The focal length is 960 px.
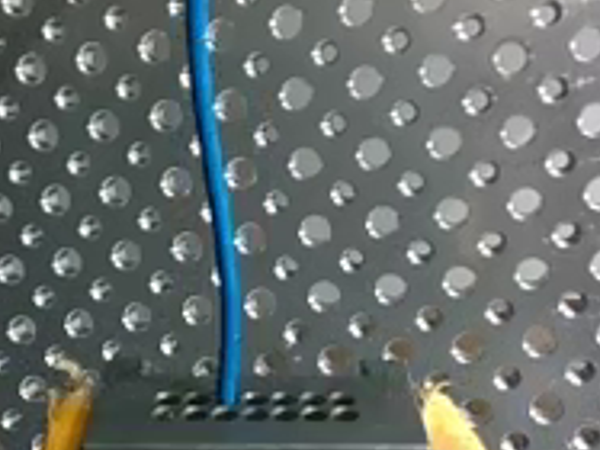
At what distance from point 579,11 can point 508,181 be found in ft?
0.158

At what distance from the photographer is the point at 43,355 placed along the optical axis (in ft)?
1.009

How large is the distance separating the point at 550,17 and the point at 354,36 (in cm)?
5.3

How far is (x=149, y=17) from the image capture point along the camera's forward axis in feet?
0.942

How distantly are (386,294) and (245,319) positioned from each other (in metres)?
0.045

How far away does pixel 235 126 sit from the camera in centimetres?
28.8

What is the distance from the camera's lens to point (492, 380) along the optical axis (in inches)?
11.27

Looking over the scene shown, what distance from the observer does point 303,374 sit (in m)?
0.295

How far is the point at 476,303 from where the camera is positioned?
0.284 m

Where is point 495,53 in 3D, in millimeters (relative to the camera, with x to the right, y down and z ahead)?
(53, -47, 274)

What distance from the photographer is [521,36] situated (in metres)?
0.272

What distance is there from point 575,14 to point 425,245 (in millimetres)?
74

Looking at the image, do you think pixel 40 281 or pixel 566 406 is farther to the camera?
pixel 40 281

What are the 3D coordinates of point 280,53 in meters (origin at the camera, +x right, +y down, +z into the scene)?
(-0.006, -0.049, 0.283)

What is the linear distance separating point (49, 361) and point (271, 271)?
81 mm

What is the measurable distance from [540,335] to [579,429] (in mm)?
30

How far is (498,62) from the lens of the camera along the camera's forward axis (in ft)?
0.903

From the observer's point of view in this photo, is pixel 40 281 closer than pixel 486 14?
No

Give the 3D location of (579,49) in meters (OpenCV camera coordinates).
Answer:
(0.075, -0.047, 0.271)

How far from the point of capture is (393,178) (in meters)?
0.283
